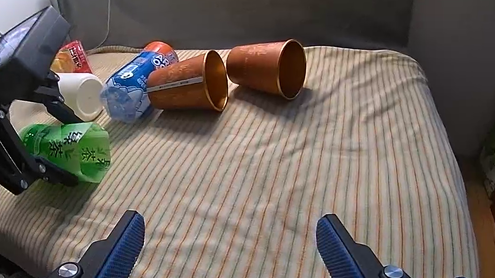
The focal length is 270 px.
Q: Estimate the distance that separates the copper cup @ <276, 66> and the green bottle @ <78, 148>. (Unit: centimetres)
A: It's about 21.9 centimetres.
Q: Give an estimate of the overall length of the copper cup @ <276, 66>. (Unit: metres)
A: Best guess, 0.101 metres.
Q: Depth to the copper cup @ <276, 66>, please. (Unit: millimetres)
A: Maybe 281 millimetres.
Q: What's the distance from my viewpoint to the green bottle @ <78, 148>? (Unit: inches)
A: The green bottle @ <78, 148> sits about 9.1 inches away.
